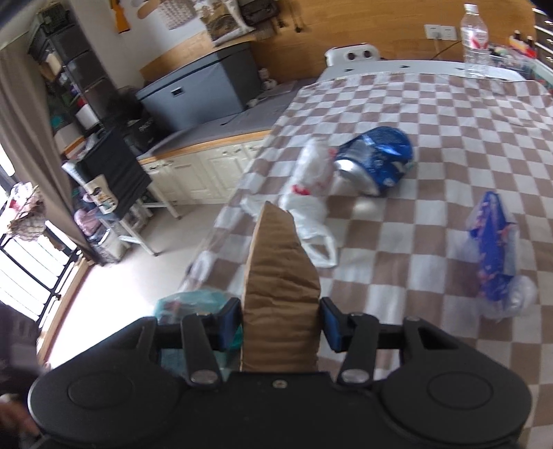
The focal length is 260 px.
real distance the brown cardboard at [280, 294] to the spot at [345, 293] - 13 cm
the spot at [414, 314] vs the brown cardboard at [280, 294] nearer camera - The brown cardboard at [280, 294]
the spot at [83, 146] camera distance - 142 cm
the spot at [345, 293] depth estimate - 23 cm
